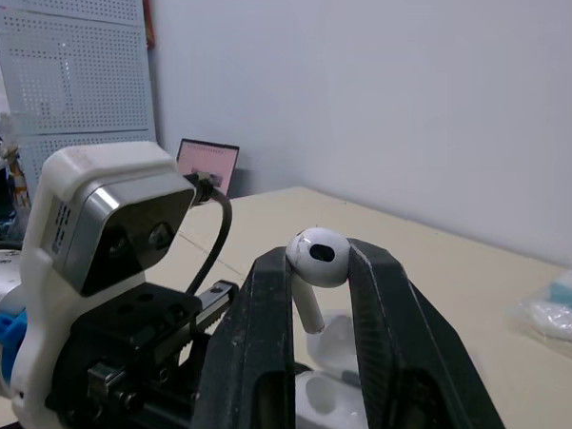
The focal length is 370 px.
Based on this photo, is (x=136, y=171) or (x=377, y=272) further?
(x=136, y=171)

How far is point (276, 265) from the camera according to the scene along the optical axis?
8.2cm

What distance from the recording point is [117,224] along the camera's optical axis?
114 mm

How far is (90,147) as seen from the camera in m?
0.12

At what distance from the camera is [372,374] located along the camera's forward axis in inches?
2.75

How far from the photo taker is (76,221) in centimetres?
11.3

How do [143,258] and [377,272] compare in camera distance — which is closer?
[377,272]

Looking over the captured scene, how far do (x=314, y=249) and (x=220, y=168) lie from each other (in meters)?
0.88

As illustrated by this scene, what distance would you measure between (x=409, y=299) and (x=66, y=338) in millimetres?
126

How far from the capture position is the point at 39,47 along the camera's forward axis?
980 millimetres

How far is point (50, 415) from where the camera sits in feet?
0.44

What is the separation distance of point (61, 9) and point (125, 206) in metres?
1.16

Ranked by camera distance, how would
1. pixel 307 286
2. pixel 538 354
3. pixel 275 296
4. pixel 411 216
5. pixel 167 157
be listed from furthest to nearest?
pixel 411 216, pixel 538 354, pixel 167 157, pixel 307 286, pixel 275 296

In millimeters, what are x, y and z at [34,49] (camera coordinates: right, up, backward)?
(-662, 434, -977)

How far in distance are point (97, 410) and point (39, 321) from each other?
0.04 metres

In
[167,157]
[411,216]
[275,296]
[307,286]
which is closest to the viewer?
[275,296]

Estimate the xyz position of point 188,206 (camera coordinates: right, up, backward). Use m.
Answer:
(-0.038, 0.003, -0.146)

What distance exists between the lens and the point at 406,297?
70 mm

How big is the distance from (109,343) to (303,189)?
71.3cm

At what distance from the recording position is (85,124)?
1.07m

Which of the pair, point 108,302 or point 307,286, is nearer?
point 307,286

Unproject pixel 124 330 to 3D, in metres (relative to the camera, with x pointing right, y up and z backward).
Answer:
(-0.057, -0.041, -0.129)

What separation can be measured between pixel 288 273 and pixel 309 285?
0.02 m
